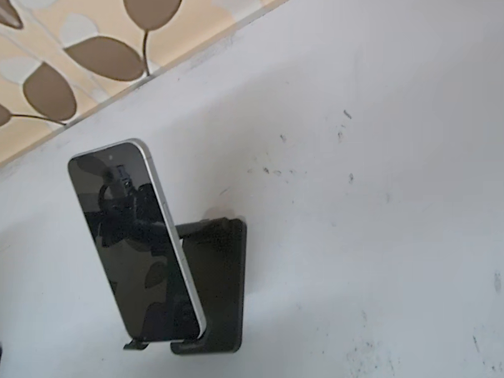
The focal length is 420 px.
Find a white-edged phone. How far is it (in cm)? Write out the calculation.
Pixel: (115, 178)
Opposite edges: (103, 148), (171, 340)
Apparent span = sqrt((171 - 103)^2 + (340 - 148)^2) = 204 px
Real span ≈ 14.4 cm
Depth = focal length * real span / apparent span = 420 * 14.4 / 204 = 29.6 cm
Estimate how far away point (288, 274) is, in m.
0.374
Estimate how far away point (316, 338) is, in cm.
34.1
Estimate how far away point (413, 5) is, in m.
0.450
